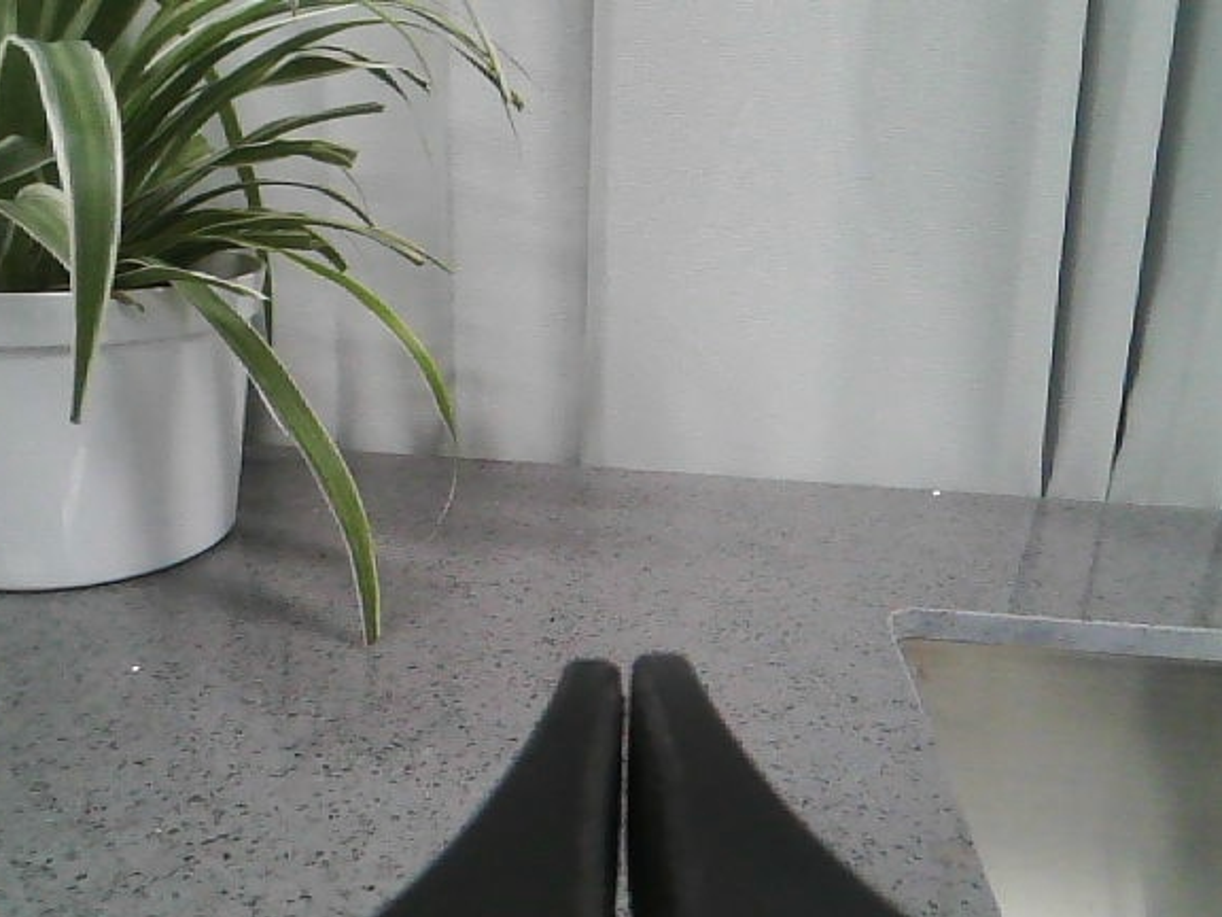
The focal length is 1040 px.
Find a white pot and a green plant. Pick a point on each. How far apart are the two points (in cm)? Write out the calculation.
White pot: at (102, 436), depth ≈ 45.8 cm
Green plant: at (164, 128), depth ≈ 47.4 cm
Offset across the image ≈ 14.1 cm
Depth offset = 47.4 - 45.8 = 1.6 cm
Total distance = √(offset across the image² + depth offset²) = √(14.1² + 1.6²) = 14.2 cm
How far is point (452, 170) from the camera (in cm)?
62.1
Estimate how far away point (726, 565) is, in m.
0.528
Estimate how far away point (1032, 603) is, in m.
0.504
